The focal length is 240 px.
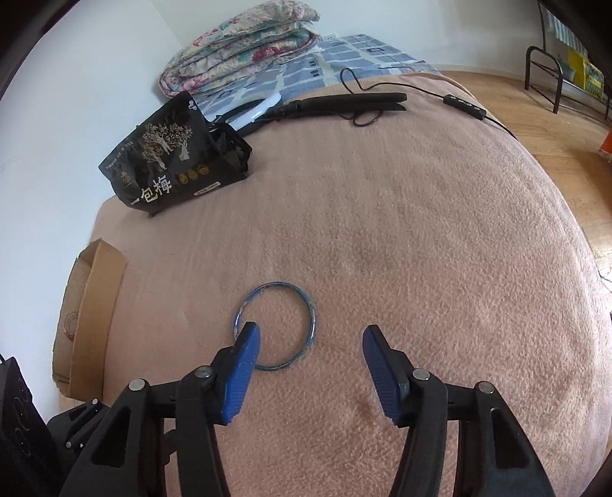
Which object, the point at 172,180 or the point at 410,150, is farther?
the point at 172,180

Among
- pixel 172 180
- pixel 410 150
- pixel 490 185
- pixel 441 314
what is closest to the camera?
pixel 441 314

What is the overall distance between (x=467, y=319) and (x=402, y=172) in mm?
152

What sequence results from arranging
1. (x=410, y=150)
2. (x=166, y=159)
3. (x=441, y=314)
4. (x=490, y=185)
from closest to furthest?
(x=441, y=314), (x=490, y=185), (x=410, y=150), (x=166, y=159)

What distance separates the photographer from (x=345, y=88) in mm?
328

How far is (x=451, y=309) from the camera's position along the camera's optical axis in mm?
139

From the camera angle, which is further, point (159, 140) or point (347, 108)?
point (347, 108)

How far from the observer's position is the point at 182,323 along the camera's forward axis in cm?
21.1

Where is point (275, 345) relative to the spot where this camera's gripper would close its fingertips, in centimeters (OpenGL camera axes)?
(-2.5, -2.4, -4.0)

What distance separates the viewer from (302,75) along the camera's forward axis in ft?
1.700

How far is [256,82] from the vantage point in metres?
0.632

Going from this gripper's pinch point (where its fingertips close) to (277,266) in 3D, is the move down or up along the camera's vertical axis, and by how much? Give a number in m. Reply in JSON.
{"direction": "up", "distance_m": 0.036}

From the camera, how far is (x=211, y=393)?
66 millimetres

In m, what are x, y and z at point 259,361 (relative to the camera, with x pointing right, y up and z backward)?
(-0.037, -0.073, -0.167)

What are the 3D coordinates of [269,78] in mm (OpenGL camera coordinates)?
(-129, 638, -610)

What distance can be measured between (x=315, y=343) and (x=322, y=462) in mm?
89

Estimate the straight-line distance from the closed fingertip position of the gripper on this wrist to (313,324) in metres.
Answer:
0.037

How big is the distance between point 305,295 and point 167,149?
0.865 ft

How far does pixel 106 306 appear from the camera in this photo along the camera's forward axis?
0.259 m

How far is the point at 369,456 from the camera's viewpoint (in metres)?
0.111

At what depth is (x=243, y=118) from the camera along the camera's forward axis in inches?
13.49

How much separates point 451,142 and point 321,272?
0.703ft

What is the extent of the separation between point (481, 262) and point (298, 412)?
0.174 metres

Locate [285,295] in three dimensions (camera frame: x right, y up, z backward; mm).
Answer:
(-18, -24, -187)

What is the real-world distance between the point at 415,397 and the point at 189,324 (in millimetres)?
210

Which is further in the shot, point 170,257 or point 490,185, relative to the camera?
point 170,257

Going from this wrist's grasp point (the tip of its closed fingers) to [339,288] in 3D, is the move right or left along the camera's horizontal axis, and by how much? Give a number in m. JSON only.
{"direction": "right", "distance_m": 0.023}
